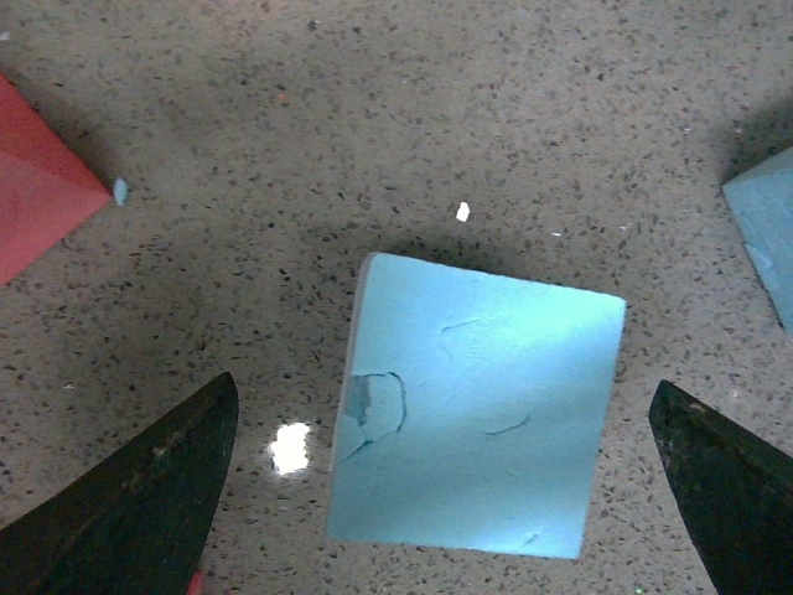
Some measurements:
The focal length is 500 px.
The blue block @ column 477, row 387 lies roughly 8 mm from the fingertips.
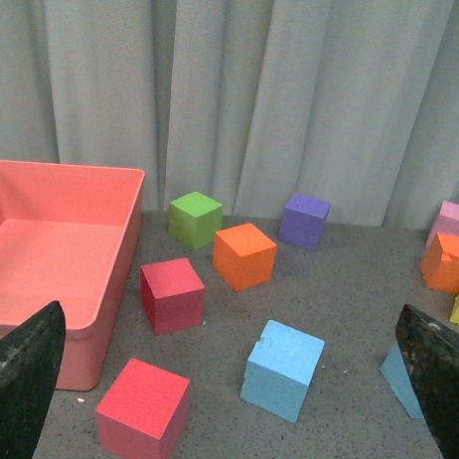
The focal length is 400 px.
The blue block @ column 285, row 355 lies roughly 294 mm from the fingertips.
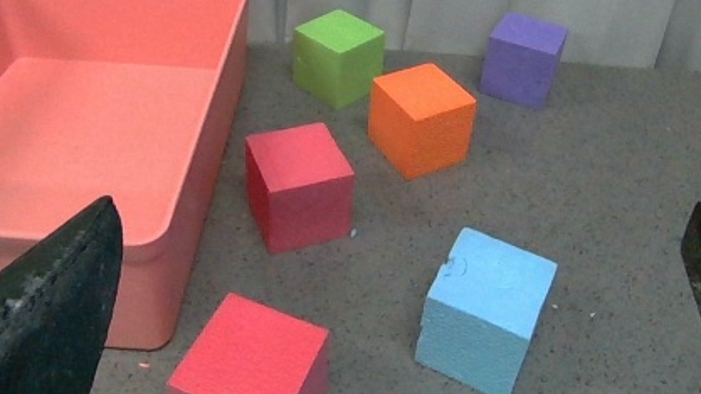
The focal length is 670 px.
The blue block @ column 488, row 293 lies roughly 289 mm from the fingertips.
